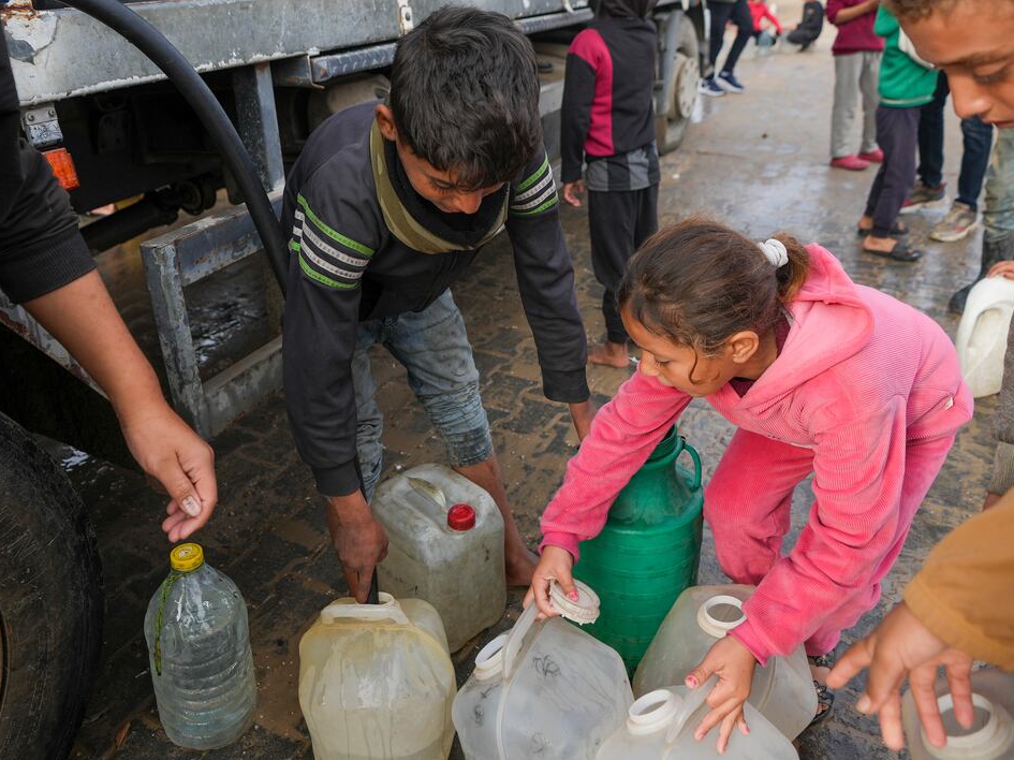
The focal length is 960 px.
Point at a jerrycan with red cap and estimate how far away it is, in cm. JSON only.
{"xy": [443, 549], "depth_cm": 161.0}
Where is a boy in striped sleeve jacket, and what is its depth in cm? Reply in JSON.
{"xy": [411, 260], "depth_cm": 148.3}
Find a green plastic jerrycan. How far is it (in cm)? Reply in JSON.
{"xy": [646, 549], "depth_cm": 143.1}
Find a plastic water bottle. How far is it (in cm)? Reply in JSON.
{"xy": [200, 654], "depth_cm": 152.1}
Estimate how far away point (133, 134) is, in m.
2.09
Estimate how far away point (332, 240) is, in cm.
137.3
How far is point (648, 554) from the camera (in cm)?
143.5
